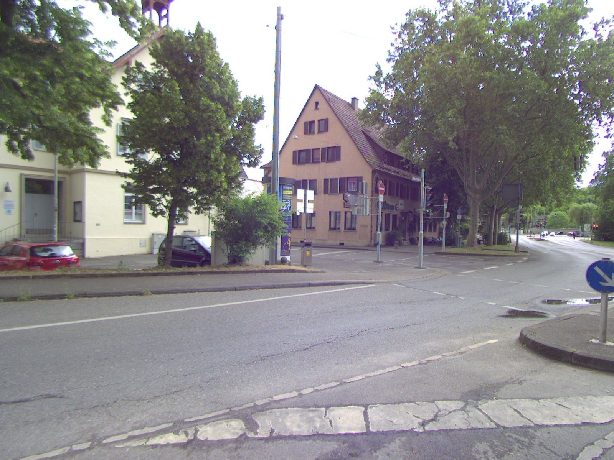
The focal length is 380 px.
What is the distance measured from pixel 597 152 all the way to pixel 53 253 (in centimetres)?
9432

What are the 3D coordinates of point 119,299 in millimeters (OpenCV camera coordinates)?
(-3605, 1295, 7515)

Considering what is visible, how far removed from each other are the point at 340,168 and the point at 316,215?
192 inches

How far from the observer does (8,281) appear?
8.50 meters

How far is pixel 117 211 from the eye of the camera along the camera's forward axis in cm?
2233

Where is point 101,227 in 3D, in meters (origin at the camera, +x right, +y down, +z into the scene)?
(-11.37, -0.13, 21.72)

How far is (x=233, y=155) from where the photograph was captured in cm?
1118

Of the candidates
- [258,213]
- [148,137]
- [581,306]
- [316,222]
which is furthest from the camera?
[316,222]

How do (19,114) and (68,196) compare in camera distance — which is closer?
(19,114)

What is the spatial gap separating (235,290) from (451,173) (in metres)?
31.4

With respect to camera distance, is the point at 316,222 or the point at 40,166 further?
the point at 316,222

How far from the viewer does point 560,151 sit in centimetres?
2781

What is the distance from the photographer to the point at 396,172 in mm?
36081

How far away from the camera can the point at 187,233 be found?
25.1m

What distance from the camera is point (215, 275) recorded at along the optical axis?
10.3 m

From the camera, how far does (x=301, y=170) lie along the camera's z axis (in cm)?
3642

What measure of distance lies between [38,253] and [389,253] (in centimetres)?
1731

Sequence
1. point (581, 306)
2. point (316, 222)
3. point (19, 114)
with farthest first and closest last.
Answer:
point (316, 222)
point (19, 114)
point (581, 306)

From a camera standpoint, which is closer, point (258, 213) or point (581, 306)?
point (581, 306)

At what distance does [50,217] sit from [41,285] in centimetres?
1760

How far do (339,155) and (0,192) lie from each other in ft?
76.9

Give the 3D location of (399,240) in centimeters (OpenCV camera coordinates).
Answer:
(854, 89, 3423)

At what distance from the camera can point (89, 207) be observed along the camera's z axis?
69.8 feet
